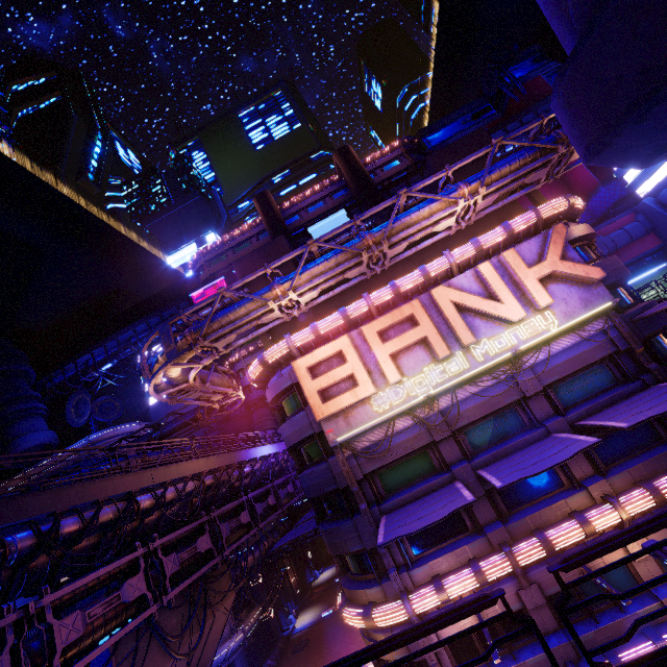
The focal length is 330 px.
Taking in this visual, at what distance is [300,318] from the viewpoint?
2356 cm

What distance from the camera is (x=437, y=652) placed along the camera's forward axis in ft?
49.8

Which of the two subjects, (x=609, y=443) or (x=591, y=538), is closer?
(x=591, y=538)

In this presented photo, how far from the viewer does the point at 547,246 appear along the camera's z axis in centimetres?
1661

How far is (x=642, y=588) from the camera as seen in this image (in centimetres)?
317

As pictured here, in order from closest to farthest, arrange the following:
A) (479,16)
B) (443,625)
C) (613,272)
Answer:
(443,625), (613,272), (479,16)

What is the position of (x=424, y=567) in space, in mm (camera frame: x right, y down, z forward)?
(4296, 11022, 15711)

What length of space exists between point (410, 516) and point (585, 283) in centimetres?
1384

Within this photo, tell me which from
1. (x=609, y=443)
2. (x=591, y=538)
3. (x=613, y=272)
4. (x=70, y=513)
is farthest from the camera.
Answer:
(x=613, y=272)

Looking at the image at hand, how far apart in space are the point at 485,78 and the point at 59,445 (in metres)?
98.7

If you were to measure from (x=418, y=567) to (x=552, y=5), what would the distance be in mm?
19118

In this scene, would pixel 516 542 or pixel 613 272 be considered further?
pixel 613 272

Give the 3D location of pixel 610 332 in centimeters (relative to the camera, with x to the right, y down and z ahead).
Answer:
(1370, -3, 1652)

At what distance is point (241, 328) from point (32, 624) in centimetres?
1224

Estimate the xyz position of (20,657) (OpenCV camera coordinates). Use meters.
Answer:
(-8.73, 9.02, 9.30)

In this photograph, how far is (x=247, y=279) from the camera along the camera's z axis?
16719 millimetres

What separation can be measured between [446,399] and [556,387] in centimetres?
569

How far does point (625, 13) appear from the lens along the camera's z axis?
1497mm

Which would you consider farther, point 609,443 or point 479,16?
point 479,16

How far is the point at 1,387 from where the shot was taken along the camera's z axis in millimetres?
45219

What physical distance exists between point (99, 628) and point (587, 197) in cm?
6673

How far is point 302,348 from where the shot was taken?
1909cm

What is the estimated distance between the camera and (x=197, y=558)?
1764 centimetres
